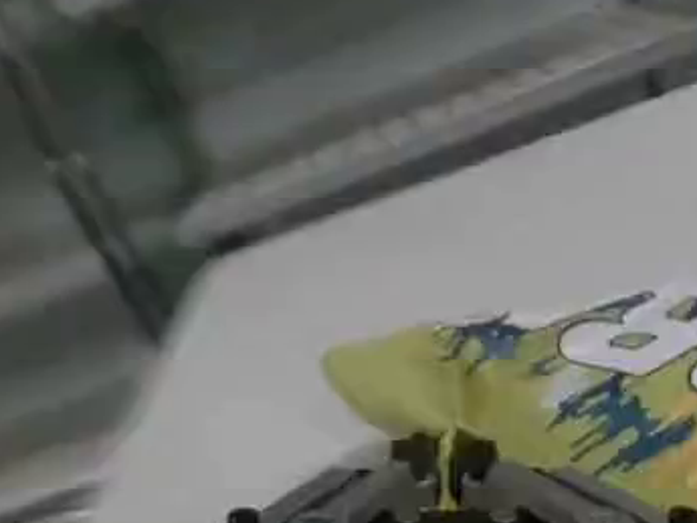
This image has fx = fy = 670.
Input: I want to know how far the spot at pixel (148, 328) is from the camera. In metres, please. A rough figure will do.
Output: 1.06
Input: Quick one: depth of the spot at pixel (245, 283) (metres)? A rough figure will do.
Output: 0.57
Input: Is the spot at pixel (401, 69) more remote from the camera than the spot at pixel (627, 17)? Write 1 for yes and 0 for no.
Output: 1
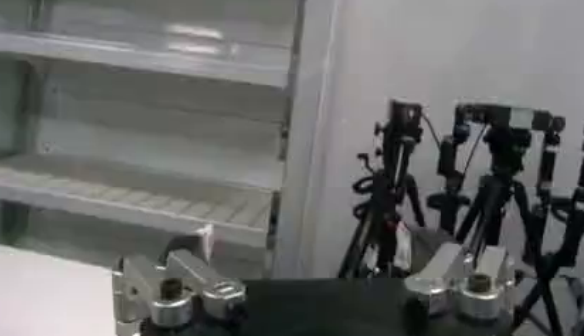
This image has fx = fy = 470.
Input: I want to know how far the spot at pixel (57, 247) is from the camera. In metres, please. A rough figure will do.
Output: 1.54
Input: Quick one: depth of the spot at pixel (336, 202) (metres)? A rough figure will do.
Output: 1.56
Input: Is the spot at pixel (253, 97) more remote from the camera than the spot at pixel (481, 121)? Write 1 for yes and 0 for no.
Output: 1
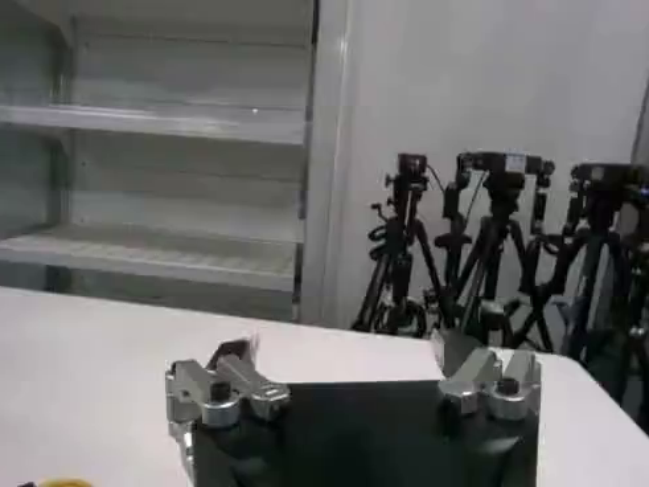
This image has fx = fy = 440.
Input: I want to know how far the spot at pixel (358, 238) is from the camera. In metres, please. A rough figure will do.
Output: 1.60
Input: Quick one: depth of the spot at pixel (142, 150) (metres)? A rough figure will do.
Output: 1.49
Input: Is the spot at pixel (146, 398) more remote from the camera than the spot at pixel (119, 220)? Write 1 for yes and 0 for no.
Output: 0
